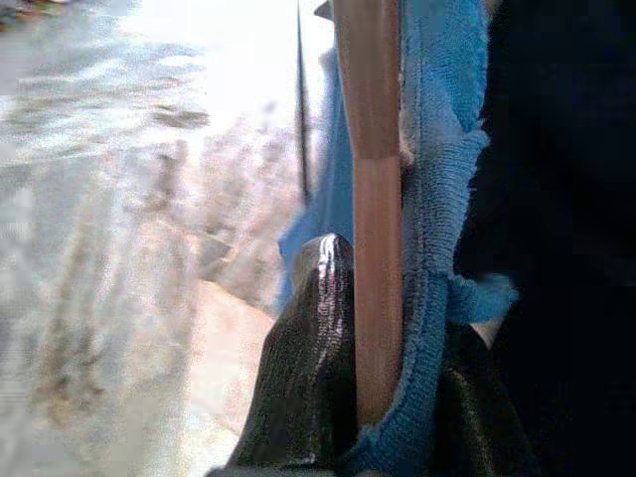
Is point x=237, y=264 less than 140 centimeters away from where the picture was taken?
yes
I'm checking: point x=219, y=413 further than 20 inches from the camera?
yes
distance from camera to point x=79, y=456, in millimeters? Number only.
726
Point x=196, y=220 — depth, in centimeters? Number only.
97.4
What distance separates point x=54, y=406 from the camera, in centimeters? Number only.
77.7
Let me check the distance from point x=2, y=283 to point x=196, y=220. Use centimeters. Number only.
46.3
